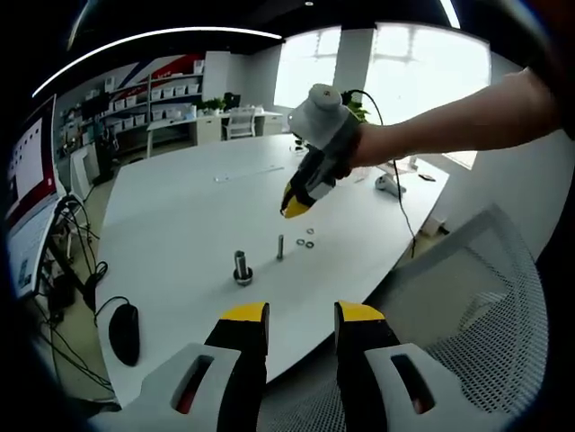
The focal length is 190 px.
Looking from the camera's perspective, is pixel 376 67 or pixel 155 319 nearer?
pixel 155 319

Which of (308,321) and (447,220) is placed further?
(447,220)

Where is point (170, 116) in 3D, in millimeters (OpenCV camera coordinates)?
(-2650, -2130, 2934)

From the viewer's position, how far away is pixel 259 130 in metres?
2.85

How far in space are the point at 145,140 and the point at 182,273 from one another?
447.2cm

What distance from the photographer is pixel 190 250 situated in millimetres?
364

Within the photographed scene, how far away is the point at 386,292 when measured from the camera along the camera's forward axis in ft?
1.11

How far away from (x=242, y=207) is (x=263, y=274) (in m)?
0.25

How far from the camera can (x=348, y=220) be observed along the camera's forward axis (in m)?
0.54

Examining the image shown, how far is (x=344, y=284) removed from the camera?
345mm

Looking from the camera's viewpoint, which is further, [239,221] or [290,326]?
[239,221]

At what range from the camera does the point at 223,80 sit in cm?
345.4

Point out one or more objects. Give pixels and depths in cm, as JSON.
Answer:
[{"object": "threaded stud", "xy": [279, 247], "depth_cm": 37.3}, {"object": "loose washers", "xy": [308, 244], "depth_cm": 43.3}]

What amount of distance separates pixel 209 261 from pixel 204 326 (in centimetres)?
14.4

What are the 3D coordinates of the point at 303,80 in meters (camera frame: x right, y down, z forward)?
(0.158, -2.638, 2.961)

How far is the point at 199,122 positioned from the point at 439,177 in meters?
3.26

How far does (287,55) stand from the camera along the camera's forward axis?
2940mm

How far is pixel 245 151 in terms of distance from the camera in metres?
1.01
